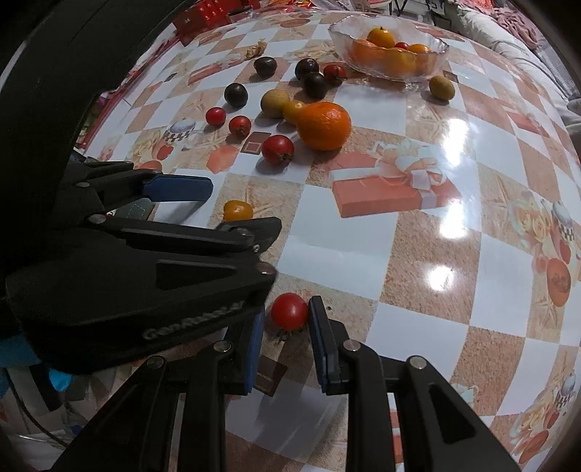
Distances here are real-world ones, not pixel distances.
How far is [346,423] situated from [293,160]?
0.616 feet

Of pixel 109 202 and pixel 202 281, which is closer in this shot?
pixel 202 281

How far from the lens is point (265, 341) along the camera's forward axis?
0.13 metres

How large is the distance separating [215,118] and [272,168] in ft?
0.29

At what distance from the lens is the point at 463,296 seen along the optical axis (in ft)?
0.34

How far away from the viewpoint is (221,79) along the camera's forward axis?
226mm

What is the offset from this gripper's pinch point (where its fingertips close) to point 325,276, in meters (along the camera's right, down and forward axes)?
(0.023, -0.020, 0.003)

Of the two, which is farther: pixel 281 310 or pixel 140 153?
pixel 140 153

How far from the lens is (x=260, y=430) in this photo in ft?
0.38

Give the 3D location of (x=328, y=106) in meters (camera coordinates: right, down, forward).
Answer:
(0.030, -0.096, 0.129)

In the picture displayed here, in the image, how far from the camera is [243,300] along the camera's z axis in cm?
7.4

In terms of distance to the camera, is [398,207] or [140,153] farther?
[140,153]

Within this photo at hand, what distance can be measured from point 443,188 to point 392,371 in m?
0.13

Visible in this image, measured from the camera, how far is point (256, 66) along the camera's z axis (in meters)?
0.19

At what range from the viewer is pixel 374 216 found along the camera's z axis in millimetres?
134

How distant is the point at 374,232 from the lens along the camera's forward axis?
13.1cm

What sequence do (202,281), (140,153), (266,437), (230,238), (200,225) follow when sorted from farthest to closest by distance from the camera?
(140,153) → (200,225) → (266,437) → (230,238) → (202,281)

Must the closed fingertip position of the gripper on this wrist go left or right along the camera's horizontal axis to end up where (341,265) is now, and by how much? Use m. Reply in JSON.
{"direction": "right", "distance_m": 0.033}

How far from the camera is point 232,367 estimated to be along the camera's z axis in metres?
0.07

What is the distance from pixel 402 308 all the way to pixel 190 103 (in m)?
0.31

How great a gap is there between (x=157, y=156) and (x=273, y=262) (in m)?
0.19

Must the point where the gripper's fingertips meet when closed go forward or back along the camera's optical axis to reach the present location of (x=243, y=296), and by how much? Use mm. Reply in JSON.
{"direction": "back", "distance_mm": 57}

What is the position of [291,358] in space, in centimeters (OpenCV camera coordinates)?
(0.4, 6.8, 12.5)

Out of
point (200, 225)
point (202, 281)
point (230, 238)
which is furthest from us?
point (200, 225)

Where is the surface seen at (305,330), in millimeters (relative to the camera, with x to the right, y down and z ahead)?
(12, 49, 127)

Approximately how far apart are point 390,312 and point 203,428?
0.11 metres

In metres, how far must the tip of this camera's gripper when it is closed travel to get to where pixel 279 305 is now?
0.01
